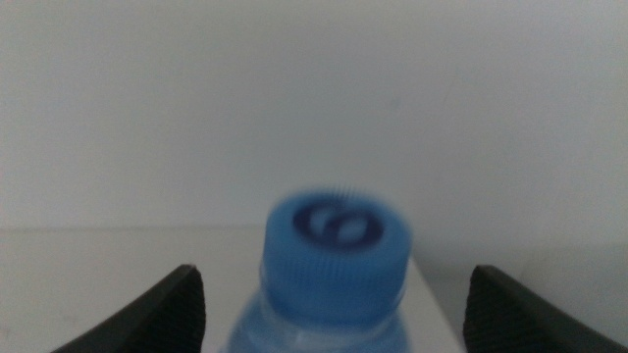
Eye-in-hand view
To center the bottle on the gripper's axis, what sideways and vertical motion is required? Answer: left: 0.0 in, down: 4.2 in
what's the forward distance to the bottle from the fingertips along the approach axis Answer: around 5.5 in
